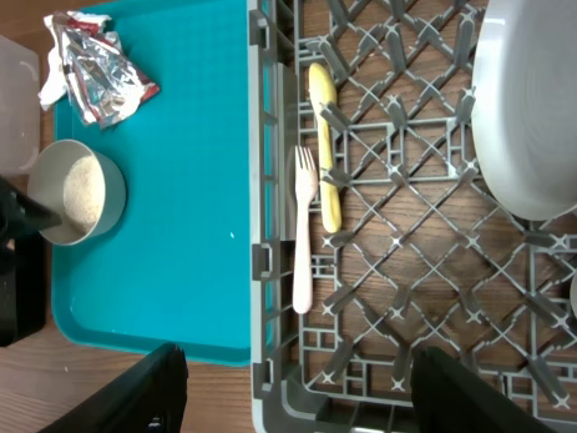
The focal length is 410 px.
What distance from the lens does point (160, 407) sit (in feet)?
0.264

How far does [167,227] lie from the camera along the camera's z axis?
0.470 metres

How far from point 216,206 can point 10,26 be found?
0.413m

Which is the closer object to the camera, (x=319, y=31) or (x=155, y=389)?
(x=155, y=389)

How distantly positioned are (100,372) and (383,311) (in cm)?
36.2

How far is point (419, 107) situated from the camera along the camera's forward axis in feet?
1.187

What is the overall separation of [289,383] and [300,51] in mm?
316

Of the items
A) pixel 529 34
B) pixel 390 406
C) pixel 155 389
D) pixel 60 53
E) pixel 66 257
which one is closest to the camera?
pixel 155 389

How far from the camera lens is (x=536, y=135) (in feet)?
0.915

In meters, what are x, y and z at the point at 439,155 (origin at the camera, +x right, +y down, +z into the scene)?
(0.134, -0.054, 0.356)

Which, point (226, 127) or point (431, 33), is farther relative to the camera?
point (226, 127)

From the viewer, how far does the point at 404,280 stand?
37.3cm

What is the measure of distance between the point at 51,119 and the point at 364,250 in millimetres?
444

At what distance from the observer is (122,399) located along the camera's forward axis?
66 mm

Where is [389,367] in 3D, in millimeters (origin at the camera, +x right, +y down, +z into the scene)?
(95, 141, 375)

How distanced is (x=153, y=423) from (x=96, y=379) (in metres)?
0.505

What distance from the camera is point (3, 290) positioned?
1.839 feet

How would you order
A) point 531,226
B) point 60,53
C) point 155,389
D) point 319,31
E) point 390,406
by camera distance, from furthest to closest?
1. point 60,53
2. point 319,31
3. point 390,406
4. point 531,226
5. point 155,389

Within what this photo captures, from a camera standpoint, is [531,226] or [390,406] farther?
[390,406]

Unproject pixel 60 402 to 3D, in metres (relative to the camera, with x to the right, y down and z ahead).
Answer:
(-0.296, 0.241, 0.527)

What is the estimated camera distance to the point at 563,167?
24.5cm

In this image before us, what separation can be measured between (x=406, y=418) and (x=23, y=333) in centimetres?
46.3

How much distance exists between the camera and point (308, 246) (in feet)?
1.261
